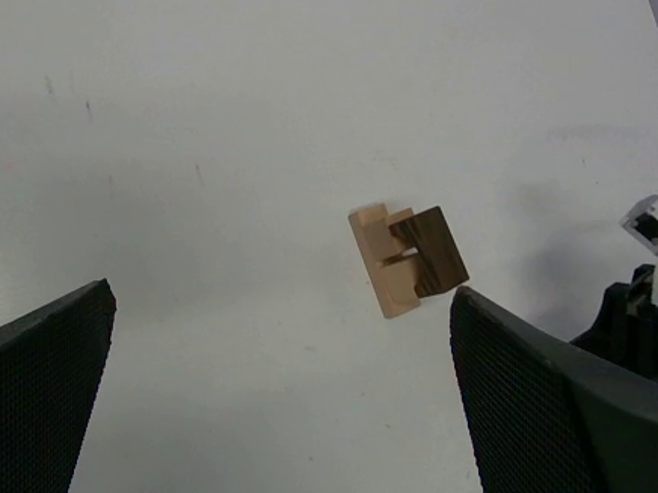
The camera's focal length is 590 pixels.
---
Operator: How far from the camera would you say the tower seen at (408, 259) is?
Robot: 446 millimeters
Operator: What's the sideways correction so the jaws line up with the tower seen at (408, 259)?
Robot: 84 millimeters to the right
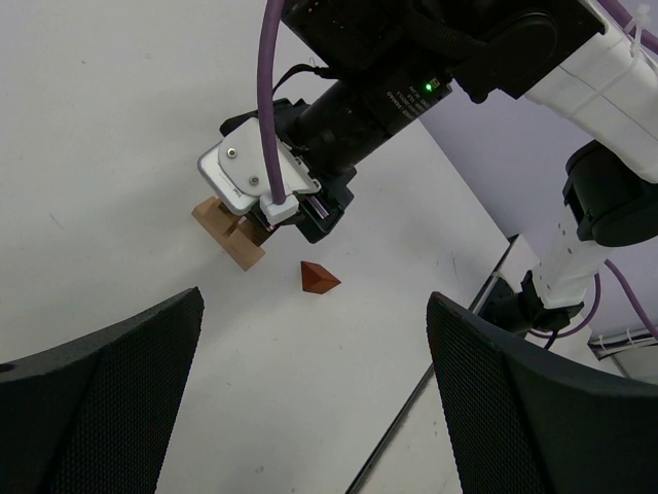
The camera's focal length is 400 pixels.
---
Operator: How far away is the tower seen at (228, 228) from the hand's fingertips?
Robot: 305 millimeters
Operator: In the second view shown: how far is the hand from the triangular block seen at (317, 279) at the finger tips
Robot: 331 millimeters
